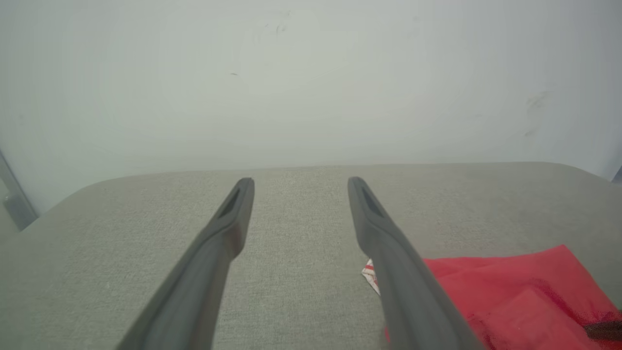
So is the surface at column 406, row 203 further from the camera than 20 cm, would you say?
yes
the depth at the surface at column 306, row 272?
24.6 cm
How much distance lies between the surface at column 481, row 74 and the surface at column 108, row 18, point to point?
86.3 cm
